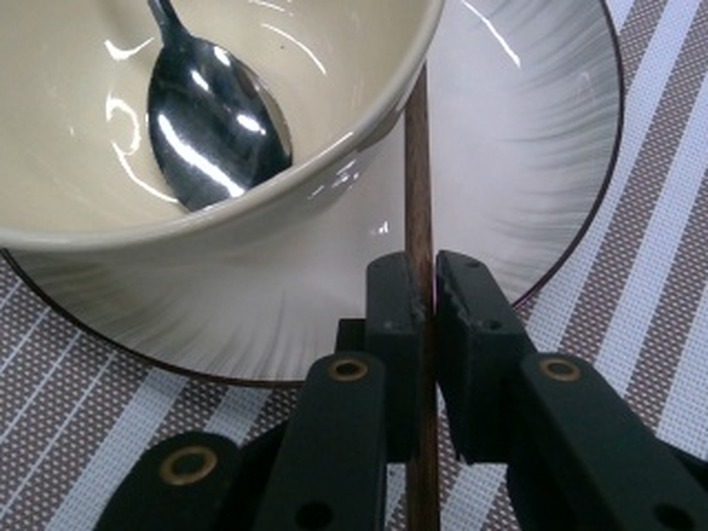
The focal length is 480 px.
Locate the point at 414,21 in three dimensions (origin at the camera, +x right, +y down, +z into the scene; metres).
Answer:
(0.012, -0.047, 0.091)

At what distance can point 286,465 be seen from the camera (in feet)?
0.178

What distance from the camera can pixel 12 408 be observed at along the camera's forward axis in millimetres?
139

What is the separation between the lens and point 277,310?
13.5cm

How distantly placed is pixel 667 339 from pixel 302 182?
0.126 metres

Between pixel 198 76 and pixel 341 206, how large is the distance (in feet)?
0.171

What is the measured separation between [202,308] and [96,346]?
0.038 meters

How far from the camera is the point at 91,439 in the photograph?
13.6 centimetres

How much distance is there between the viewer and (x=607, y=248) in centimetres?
14.9

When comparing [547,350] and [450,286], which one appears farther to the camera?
[547,350]

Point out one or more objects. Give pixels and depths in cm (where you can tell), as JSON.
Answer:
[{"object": "cream bowl", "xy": [133, 133], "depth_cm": 14.7}, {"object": "thin brown chopstick", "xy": [419, 167]}]

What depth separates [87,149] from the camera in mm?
141

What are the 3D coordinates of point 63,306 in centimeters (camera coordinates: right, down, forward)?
(-6.7, 0.9, 11.4)

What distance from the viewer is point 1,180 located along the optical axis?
10.8 cm

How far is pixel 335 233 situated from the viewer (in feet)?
0.472

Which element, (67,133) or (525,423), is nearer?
(525,423)

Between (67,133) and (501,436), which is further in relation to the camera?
(67,133)

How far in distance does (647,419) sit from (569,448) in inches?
3.98
